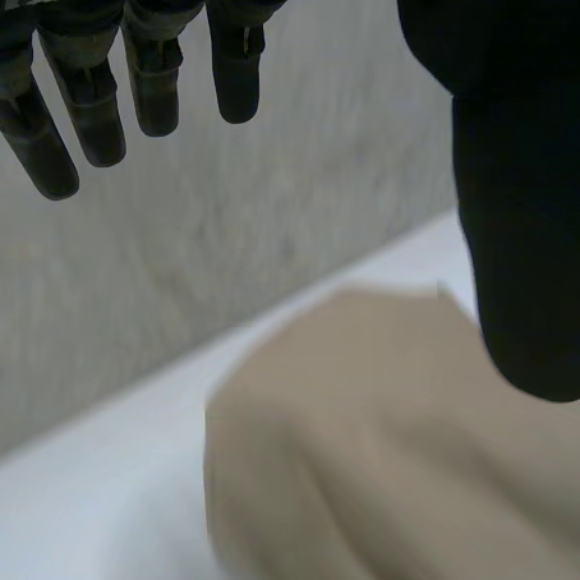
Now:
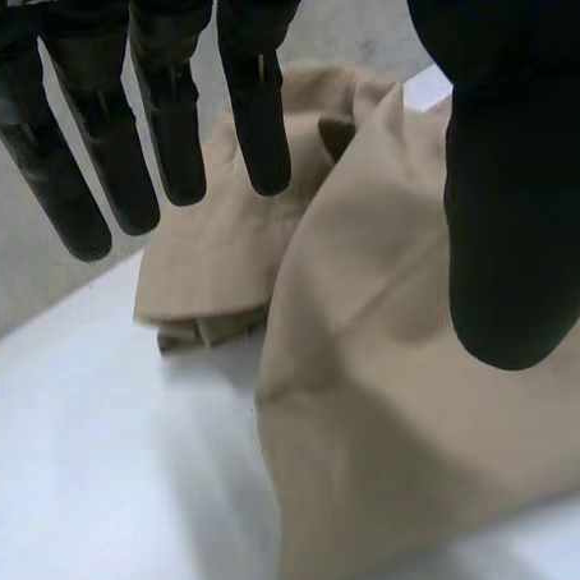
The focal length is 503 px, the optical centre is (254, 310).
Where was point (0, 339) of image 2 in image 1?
out of view
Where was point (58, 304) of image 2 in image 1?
out of view
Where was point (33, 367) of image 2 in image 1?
out of view
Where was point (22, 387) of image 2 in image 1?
out of view
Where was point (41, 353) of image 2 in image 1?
out of view
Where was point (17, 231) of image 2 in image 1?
out of view
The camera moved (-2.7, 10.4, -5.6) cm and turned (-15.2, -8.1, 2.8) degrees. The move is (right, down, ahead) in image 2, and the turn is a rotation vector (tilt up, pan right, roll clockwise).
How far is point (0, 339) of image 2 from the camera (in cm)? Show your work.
Same point in image 1: out of view, so can't triangulate
Depth ~ 69.9 cm
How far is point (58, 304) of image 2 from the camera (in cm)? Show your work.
Same point in image 1: out of view, so can't triangulate
Depth ~ 70.4 cm
